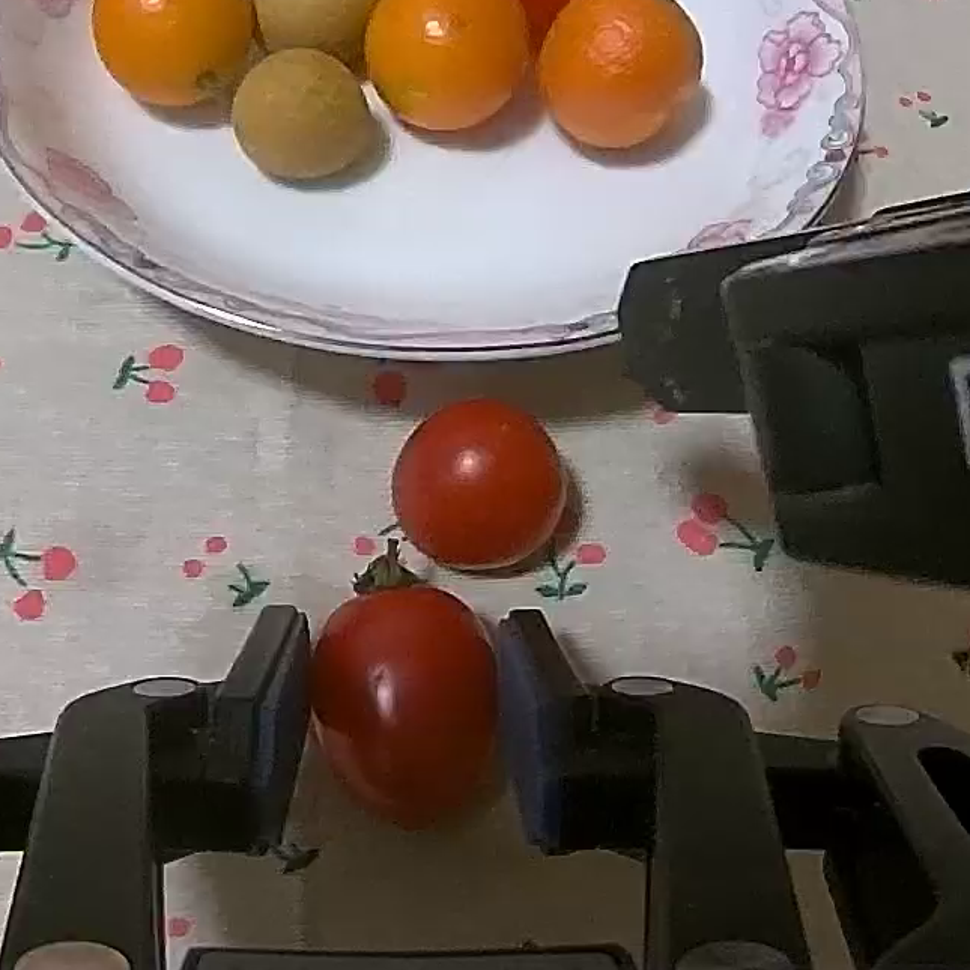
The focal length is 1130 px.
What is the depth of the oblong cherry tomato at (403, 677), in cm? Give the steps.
Physical size: about 3.4 cm
Edge pixels: (403, 585), (403, 826)
Size in pixels = 826 - 585 = 241 px
Depth = focal length * physical size / size in pixels = 1130 * 3.4 / 241 = 15.9 cm
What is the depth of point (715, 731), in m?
0.096
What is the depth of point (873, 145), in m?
0.255
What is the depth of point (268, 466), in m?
0.203
